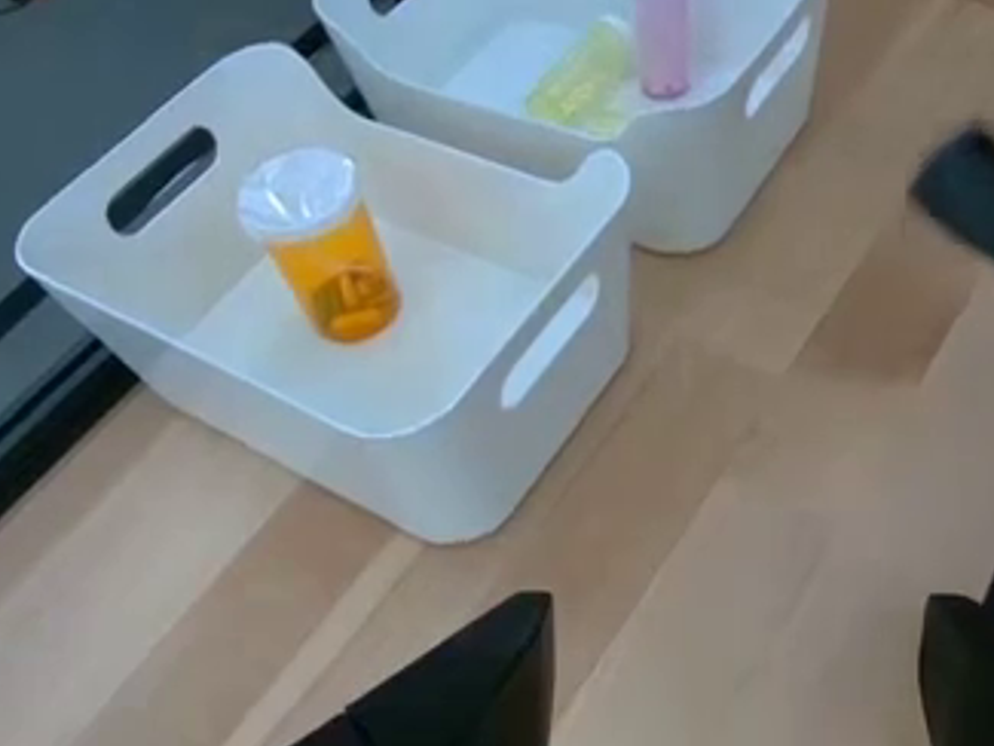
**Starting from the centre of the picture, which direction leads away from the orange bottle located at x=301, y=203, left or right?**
right

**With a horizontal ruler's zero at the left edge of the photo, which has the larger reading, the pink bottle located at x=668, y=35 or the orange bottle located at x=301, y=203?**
the pink bottle

